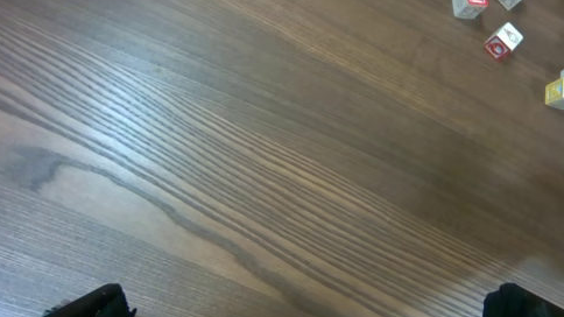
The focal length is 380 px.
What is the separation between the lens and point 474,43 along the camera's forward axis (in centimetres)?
48.8

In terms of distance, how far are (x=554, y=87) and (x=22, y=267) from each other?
0.642 metres

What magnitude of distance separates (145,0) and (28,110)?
6.68 inches

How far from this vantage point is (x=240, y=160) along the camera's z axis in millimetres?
416

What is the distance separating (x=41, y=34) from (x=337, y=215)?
0.369m

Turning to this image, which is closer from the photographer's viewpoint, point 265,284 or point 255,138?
point 265,284

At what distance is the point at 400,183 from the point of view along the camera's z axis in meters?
0.432

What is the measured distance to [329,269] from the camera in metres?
0.400

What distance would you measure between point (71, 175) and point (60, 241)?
6.5 cm

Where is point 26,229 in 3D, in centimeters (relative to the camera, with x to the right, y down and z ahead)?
(-24.2, 6.8, 37.7)

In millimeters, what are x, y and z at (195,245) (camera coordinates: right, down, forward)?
(-87, 89, 391)

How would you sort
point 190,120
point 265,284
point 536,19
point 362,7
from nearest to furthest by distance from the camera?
point 265,284 < point 190,120 < point 362,7 < point 536,19

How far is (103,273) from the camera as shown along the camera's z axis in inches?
14.77

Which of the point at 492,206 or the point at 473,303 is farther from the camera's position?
the point at 492,206

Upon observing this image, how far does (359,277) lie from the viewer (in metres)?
0.402

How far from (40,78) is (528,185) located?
0.573 meters

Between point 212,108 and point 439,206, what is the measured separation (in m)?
0.284

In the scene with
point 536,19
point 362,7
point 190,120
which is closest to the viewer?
point 190,120

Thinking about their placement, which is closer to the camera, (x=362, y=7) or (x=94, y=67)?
(x=94, y=67)

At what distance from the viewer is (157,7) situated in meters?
0.445

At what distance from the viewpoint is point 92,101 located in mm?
412

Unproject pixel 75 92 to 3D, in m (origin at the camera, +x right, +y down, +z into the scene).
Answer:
(-0.213, -0.068, 0.412)

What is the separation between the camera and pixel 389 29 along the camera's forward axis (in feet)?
1.563
